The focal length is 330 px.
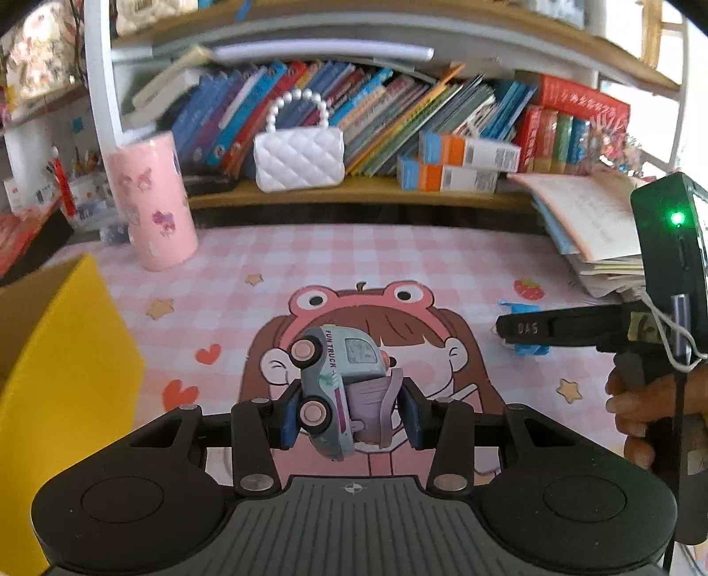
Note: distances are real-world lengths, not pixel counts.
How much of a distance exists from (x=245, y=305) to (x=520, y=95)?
51.0 centimetres

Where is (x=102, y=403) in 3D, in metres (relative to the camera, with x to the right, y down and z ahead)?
(-0.176, 0.068, 0.172)

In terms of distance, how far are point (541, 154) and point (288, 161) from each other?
0.45 m

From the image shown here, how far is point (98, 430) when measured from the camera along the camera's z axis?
15.9cm

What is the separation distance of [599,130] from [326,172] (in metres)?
0.46

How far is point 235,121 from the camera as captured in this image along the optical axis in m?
0.43

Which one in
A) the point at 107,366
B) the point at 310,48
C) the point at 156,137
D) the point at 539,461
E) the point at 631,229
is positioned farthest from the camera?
the point at 310,48

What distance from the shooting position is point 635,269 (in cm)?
27.5

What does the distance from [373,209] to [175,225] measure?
0.913ft

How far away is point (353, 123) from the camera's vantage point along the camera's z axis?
44.1cm

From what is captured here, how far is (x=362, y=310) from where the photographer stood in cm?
31.5

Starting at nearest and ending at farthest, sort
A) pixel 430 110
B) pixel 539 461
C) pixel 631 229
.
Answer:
pixel 539 461 < pixel 631 229 < pixel 430 110

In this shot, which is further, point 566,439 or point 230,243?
point 230,243

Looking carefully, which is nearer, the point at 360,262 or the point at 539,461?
the point at 539,461

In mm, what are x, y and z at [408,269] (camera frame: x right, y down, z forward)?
(60, -42, 369)

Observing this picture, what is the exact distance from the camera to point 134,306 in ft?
1.05

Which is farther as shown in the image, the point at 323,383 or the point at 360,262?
the point at 360,262

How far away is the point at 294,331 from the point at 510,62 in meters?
0.64

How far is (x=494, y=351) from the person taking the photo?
273 millimetres

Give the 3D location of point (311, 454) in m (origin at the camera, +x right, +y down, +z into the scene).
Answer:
(-0.029, 0.099, 0.204)

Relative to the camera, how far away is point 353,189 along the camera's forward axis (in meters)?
0.45

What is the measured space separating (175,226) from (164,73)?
0.27m

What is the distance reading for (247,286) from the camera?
0.35 meters
